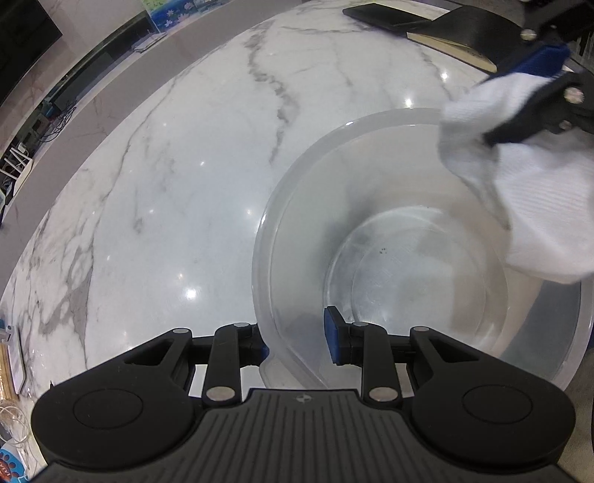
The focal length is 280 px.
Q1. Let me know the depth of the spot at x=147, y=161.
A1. 29 centimetres or so.

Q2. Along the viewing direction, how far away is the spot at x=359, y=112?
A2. 24 centimetres, roughly.

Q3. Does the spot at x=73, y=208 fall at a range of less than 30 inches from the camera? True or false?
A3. true

